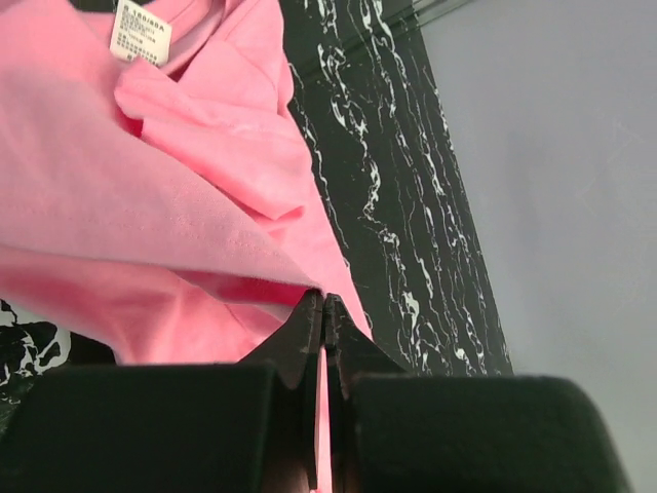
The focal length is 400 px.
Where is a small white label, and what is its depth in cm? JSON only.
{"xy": [140, 35], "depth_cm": 22.6}
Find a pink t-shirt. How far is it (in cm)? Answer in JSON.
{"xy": [167, 233], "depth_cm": 14.5}
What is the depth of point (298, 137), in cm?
26.4
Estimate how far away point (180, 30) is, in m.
0.247
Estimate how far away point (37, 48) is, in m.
0.172
